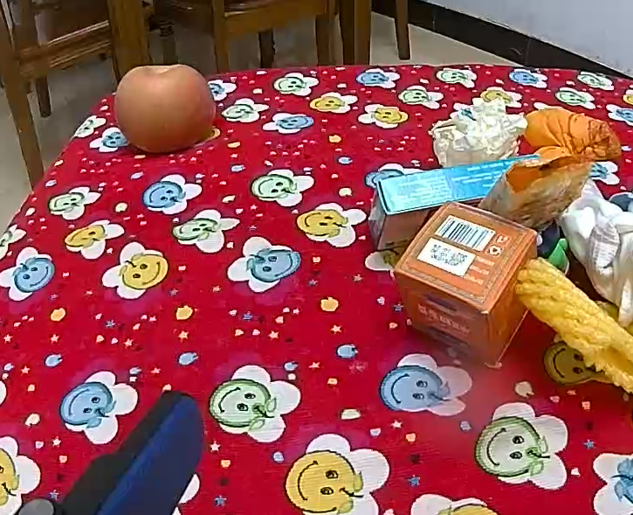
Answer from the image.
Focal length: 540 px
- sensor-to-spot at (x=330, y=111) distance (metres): 0.417
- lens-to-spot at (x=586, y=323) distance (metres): 0.172
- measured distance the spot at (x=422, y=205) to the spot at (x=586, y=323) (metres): 0.100
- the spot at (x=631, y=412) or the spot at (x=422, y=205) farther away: spot at (x=422, y=205)
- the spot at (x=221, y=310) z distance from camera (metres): 0.263
